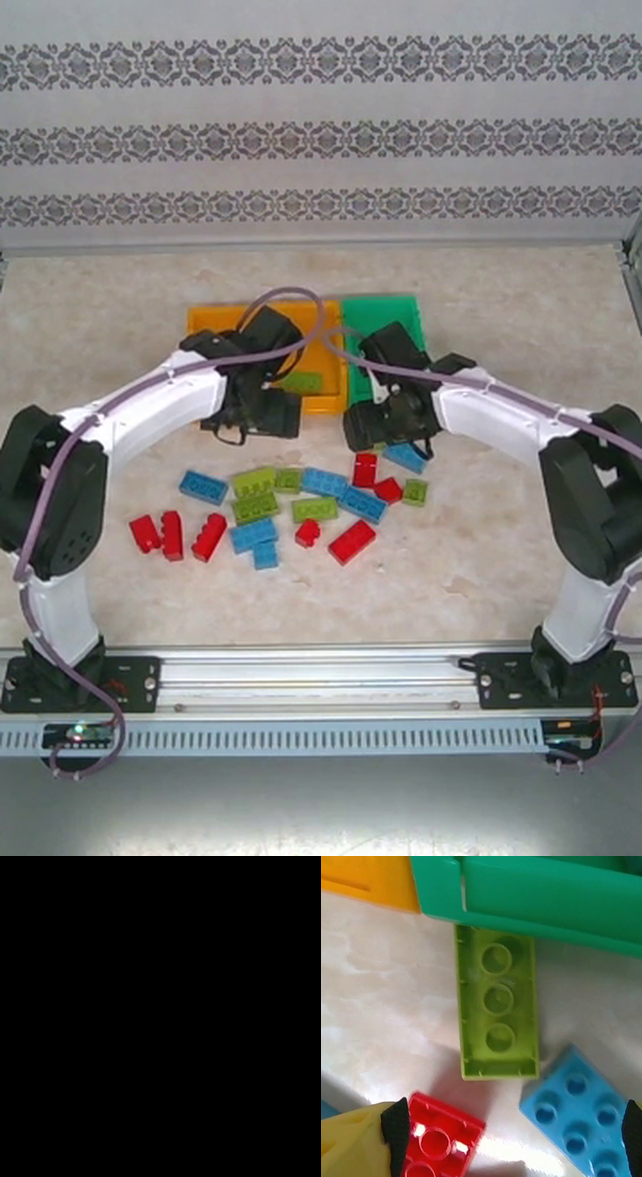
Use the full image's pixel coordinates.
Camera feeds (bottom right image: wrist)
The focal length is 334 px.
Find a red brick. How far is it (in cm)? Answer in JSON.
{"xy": [438, 1142], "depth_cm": 13.2}
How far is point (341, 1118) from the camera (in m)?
0.079
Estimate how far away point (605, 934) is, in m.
0.106
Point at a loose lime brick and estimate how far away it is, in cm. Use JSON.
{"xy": [496, 1002], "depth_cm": 13.8}
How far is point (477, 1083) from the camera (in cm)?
15.0
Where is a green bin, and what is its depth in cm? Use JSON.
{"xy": [581, 888], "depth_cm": 9.7}
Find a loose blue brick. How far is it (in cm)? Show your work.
Location: (581, 1111)
Edge pixels: (563, 1154), (623, 1098)
Size in pixels = sqrt((623 - 563)^2 + (1154 - 1098)^2) = 82 px
Physical size ≈ 3.2 cm
Depth = focal length * physical size / size in pixels = 334 * 3.2 / 82 = 13.0 cm
